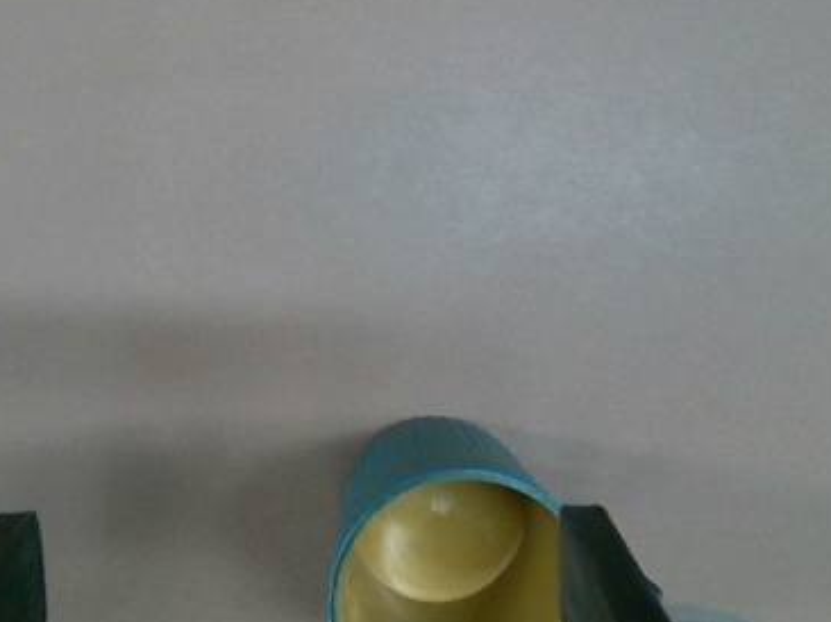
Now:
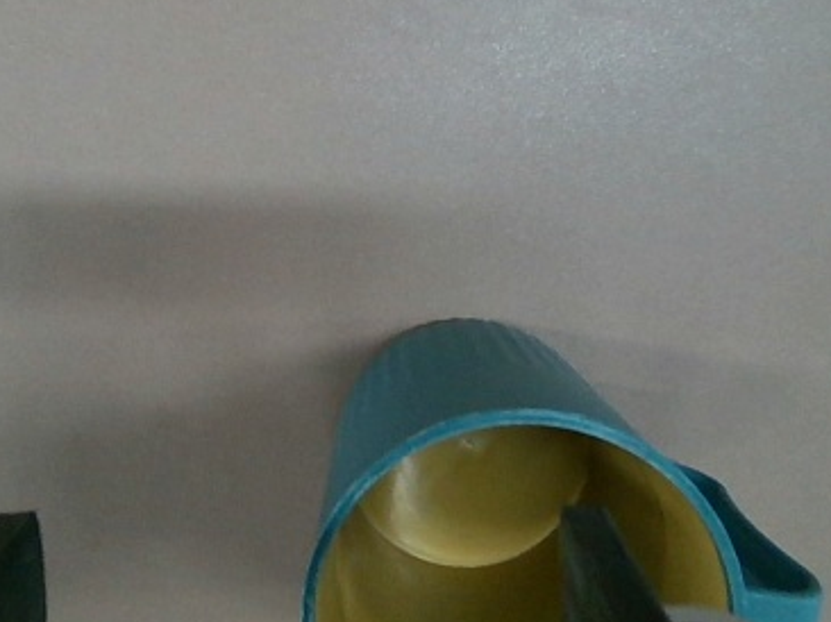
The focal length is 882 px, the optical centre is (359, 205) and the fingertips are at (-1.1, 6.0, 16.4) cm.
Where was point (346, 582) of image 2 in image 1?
[355, 603]
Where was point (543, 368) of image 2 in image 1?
[491, 447]
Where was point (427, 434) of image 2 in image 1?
[410, 484]
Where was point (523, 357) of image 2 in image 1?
[475, 439]
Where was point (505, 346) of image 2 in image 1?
[462, 432]
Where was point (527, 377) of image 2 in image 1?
[480, 450]
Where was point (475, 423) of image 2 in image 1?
[445, 477]
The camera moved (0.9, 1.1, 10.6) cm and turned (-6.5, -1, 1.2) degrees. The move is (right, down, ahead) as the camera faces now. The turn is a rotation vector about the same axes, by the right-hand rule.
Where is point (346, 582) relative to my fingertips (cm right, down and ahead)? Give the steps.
In image 1: (355, 603)
Lens distortion: small
With the camera's turn undone = (355, 603) rotated by (6.5, 1, -1.2) degrees = (377, 488)
Parallax in y = 488 − 582 = -94 px
Pixels from centre = 488 − 205 = 283 px
Depth = (focal length × move down − pixels from centre × move ahead) / parallax = (882 × 1.1 − 283 × 10.6) / (-94) = (970.2 − 2999.8) / (-94) = -2029.6 / (-94) = 21.6 cm
Right of the camera = (x − centre x) × depth / focal length = (346 − 359) × 21.6 / 882 = -0.3 cm
Down from the camera = (y − centre y) × depth / focal length = (582 − 205) × 21.6 / 882 = 9.2 cm
Offset = (right, down, depth) − fingertips = (-0.3, 9.2, 21.6) − (-1.1, 6.0, 16.4) = (0.8, 3.2, 5.2) cm
Is that point where the fingertips would close? no
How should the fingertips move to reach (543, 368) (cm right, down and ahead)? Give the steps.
In image 1: (491, 447)
Lens distortion: small
With the camera's turn undone = (491, 447) rotated by (6.5, 1, -1.2) degrees = (507, 340)
Parallax in x = 507 − 543 = -36 px
Pixels from centre = 507 − 359 = 148 px
Depth = (focal length × move right − pixels from centre × move ahead) / parallax = (882 × 0.9 − 148 × 10.6) / (-36) = (793.8 − 1568.8) / (-36) = -775 / (-36) = 21.5 cm
Right of the camera = (x − centre x) × depth / focal length = (543 − 359) × 21.5 / 882 = 4.5 cm
Down from the camera = (y − centre y) × depth / focal length = (368 − 205) × 21.5 / 882 = 4.0 cm
Offset = (right, down, depth) − fingertips = (4.5, 4.0, 21.5) − (-1.1, 6.0, 16.4) = (5.6, -2.0, 5.1) cm
Is that point where the fingertips would close? no
